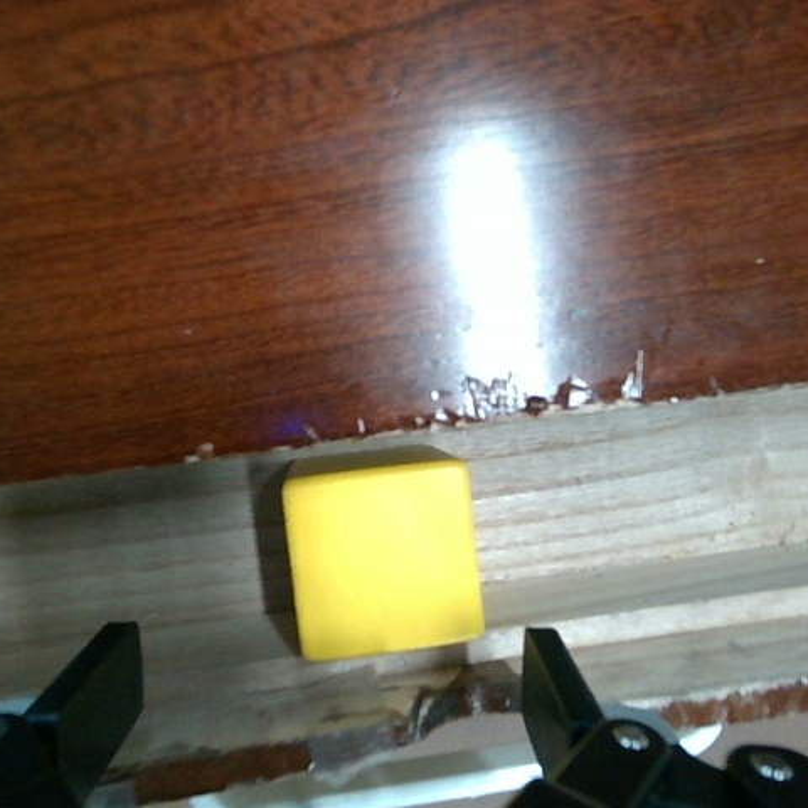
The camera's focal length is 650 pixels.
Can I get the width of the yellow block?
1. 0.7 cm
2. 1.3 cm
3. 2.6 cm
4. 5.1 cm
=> 4
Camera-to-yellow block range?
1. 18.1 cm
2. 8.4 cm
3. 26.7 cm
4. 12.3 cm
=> 1
